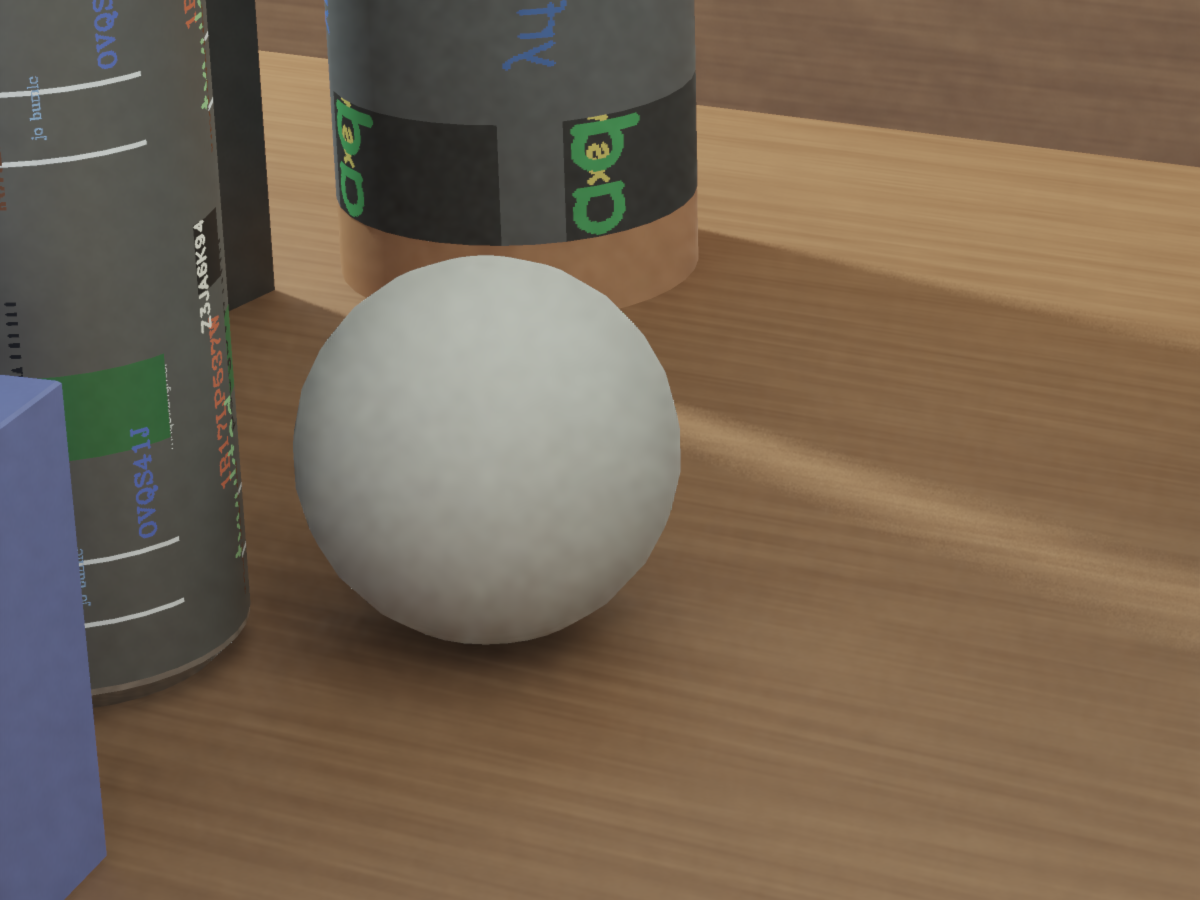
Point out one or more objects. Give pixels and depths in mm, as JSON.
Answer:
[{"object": "ball", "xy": [486, 450], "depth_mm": 466}]

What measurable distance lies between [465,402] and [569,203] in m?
0.157

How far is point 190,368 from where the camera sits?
47.2 centimetres

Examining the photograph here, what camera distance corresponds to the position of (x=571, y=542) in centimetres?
47.3

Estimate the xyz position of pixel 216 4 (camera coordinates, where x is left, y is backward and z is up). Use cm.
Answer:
(7.0, -61.5, 8.1)

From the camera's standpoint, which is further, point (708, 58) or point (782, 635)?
point (708, 58)

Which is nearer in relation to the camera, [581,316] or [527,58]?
[581,316]

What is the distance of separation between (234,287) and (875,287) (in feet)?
0.397

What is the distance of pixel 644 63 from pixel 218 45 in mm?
78

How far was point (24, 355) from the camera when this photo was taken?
1.503 feet

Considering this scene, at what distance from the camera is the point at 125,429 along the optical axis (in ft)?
1.530

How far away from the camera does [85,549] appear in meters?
0.470

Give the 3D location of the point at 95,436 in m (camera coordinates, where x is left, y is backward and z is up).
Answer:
(0.069, -0.465, 0.002)

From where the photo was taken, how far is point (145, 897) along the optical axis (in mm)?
434

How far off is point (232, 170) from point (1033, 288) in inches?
5.97

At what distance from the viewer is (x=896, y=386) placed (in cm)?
59.1

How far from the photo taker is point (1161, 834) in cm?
44.1

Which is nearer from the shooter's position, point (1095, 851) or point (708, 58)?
point (1095, 851)
